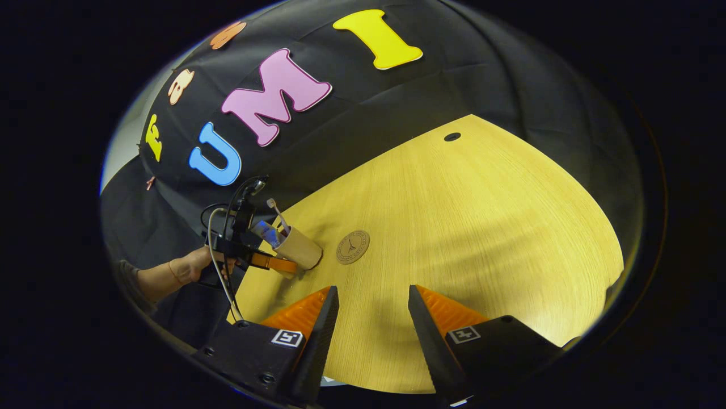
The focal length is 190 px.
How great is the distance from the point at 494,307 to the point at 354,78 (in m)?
0.669

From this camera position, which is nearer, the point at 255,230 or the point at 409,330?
the point at 409,330

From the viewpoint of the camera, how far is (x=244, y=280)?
2.303 ft

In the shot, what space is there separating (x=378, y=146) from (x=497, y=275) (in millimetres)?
598

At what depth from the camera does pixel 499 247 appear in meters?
0.179

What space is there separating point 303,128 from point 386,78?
0.343 m

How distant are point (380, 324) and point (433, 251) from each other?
0.142 meters

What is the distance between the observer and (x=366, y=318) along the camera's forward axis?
22.3cm

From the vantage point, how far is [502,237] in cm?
18.5

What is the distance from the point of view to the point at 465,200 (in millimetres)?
270

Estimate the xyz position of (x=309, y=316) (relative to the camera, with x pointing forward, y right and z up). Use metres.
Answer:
(0.099, -0.037, -0.082)

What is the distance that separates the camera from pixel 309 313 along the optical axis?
0.104 m

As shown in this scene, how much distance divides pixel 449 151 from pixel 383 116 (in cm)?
27.4

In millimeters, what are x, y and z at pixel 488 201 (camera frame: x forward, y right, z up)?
(238, 194, 15)

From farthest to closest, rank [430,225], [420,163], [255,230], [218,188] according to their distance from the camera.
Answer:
1. [218,188]
2. [420,163]
3. [255,230]
4. [430,225]

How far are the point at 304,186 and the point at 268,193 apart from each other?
0.202m

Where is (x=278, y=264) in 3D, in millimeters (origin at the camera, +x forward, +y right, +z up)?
(361, -195, -140)

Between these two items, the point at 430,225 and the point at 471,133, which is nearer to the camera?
the point at 430,225

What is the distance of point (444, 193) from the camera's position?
315 mm

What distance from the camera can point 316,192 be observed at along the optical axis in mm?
784

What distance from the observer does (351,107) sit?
0.504 meters

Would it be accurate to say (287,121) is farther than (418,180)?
Yes

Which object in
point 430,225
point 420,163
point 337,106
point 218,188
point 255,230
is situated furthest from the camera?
point 218,188
